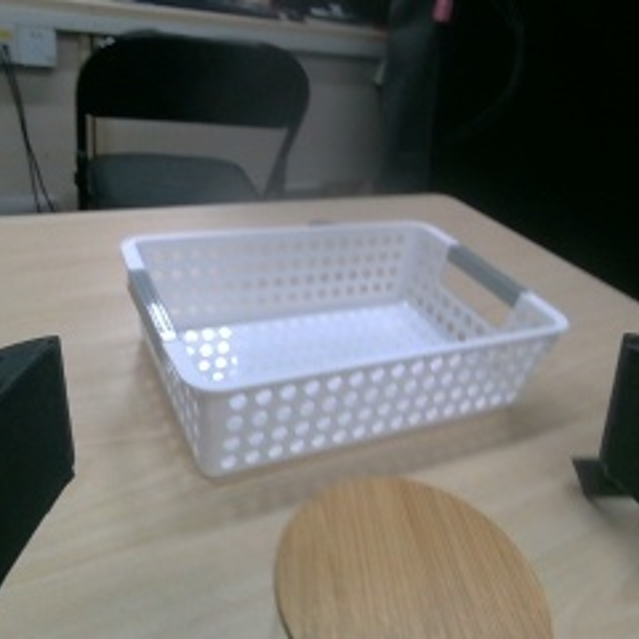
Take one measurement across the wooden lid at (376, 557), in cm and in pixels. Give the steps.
Real size ≈ 6.6 cm
Endpoints: (275, 557), (525, 557)
Size in pixels = 525 - 275 = 250 px
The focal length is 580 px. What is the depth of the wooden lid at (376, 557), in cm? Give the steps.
Depth = focal length × real size / size in pixels = 580 × 6.6 / 250 = 15.3 cm
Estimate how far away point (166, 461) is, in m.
0.329
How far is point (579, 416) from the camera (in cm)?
41.7
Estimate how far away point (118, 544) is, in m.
0.280
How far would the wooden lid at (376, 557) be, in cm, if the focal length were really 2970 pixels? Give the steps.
Depth = focal length × real size / size in pixels = 2970 × 6.6 / 250 = 78.4 cm
